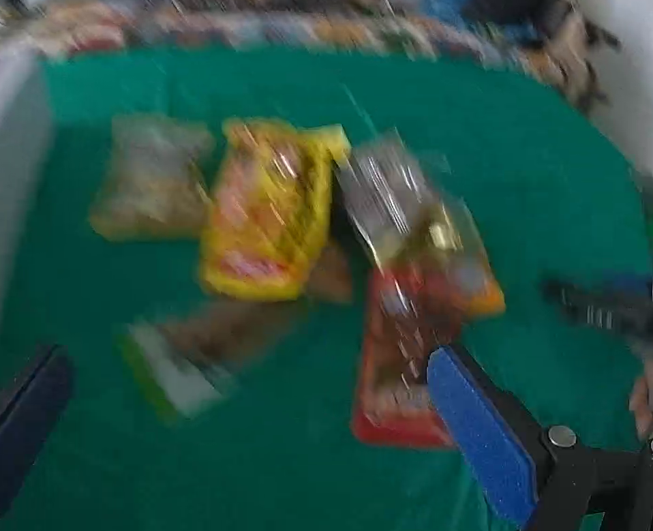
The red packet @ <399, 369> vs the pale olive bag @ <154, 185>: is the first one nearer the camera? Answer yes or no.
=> Yes
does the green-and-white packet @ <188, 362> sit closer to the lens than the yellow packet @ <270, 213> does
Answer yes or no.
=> Yes
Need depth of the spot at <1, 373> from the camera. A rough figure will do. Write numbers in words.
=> Twenty centimetres
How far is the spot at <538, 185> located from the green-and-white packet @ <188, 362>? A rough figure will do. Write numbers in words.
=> Forty-one centimetres
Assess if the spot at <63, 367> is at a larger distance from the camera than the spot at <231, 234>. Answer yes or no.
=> No
